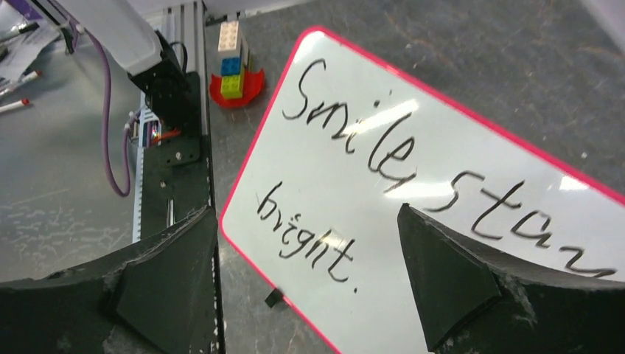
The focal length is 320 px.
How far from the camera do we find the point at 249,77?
0.561 meters

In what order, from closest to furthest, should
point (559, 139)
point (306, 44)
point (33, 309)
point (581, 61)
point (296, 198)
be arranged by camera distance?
point (33, 309) → point (306, 44) → point (296, 198) → point (559, 139) → point (581, 61)

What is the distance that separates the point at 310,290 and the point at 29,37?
83.7 cm

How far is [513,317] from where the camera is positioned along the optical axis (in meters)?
0.063

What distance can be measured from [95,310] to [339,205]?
11.33 inches

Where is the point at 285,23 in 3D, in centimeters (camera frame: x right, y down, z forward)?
(-5.1, -31.2, 64.2)

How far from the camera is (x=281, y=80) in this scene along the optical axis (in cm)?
35.9

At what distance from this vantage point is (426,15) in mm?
603

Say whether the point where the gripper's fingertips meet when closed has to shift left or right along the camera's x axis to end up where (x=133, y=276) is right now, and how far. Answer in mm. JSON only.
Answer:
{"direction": "left", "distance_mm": 42}

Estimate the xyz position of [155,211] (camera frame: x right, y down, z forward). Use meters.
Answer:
(-0.246, 0.052, 0.501)

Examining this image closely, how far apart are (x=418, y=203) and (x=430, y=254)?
7.87 inches

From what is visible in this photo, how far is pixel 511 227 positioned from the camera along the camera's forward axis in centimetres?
26.0

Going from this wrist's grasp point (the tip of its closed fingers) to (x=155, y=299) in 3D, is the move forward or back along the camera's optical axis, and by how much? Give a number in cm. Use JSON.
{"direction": "back", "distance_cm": 6.1}

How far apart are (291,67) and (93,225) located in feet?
1.352

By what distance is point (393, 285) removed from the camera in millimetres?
322

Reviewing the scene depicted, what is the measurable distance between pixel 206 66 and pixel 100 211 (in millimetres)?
324

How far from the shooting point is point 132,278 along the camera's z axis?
0.078 metres

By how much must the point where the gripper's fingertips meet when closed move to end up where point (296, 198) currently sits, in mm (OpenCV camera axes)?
(-15, 7, 222)

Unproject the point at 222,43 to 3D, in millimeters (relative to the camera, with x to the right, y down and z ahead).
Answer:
(-148, -224, 530)

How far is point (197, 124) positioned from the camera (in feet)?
1.813

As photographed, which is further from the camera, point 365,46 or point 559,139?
point 365,46

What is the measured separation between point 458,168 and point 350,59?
145 mm

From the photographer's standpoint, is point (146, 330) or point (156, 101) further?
point (156, 101)

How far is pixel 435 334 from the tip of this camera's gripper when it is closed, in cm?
7.1

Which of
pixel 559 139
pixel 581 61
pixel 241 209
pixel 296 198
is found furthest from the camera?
pixel 581 61

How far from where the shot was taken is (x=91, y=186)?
1.763 ft

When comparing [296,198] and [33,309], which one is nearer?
[33,309]
